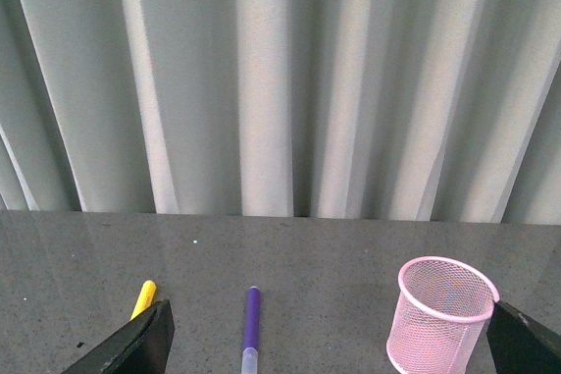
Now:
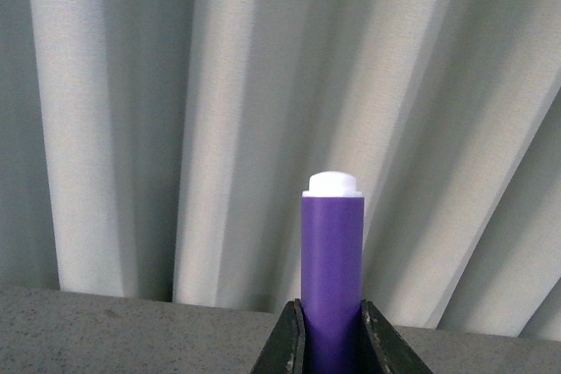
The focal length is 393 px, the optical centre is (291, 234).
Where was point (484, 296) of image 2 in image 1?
[535, 196]
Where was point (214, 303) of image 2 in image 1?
[343, 216]
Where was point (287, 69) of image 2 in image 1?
[385, 54]
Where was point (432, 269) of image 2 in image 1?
[492, 177]
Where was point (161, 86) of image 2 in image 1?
[306, 78]
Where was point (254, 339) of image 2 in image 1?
[374, 233]
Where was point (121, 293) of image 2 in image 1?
[286, 213]
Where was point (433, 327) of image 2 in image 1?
[498, 221]
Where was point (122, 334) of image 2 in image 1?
[295, 233]
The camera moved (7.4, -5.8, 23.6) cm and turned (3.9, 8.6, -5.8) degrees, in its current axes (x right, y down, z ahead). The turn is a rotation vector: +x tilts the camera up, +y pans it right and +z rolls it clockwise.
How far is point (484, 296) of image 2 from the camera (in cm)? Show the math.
In image 1: (535, 196)
Lens distortion: small
Corrected for the turn = (535, 196) rotated by (-3.9, -8.6, 5.8) degrees = (460, 245)
Parallax in y = 245 - 296 = -51 px
Pixels from centre = 245 - 234 = 11 px
Depth = (focal length * move down - pixels from centre * move ahead) / parallax = (393 * (-5.8) - 11 * 23.6) / (-51) = (-2279.4 - 259.6) / (-51) = -2539 / (-51) = 49.8 cm
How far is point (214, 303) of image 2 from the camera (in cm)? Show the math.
In image 1: (343, 216)
Lens distortion: small
Corrected for the turn = (343, 216) rotated by (-3.9, -8.6, 5.8) degrees = (284, 245)
Parallax in x = 284 - 214 = 70 px
Pixels from centre = 284 - 291 = -7 px
Depth = (focal length * move right - pixels from centre * move ahead) / parallax = (393 * 7.4 - (-7) * 23.6) / 70 = (2908.2 - (-165.2)) / 70 = 3073.4 / 70 = 43.9 cm
